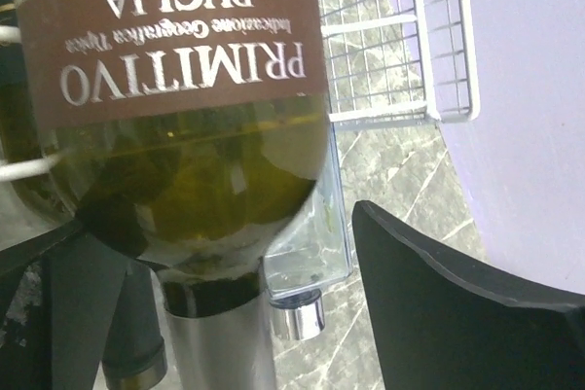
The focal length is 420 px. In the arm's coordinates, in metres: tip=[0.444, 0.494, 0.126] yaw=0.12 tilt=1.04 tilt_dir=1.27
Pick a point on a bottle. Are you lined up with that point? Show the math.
Bottle: pixel (167, 10)
Where the gripper would land if lowered vertically: (132, 191)
Offset right in the picture ≈ -0.051 m (measured in the arm's xy plane; from this camera angle, the point appears right of the landing spot)
Offset up in the picture ≈ 0.043 m
Picture right, in the arm's axes = (cos(yaw), sin(yaw)) = (cos(0.12), sin(0.12)) = (0.993, 0.120)
Picture up, in the arm's axes = (-sin(yaw), cos(yaw)) = (-0.120, 0.993)
Move = offset right × picture right + offset up × picture up = -0.051 × (0.993, 0.120) + 0.043 × (-0.120, 0.993) = (-0.056, 0.037) m
New position = tip + move = (0.444, 0.494) + (-0.056, 0.037) = (0.388, 0.531) m
Length of the move = √((-0.056)² + 0.037²) = 0.067 m
Lined up (within 0.02 m)? 0.067 ≥ 0.02, so no
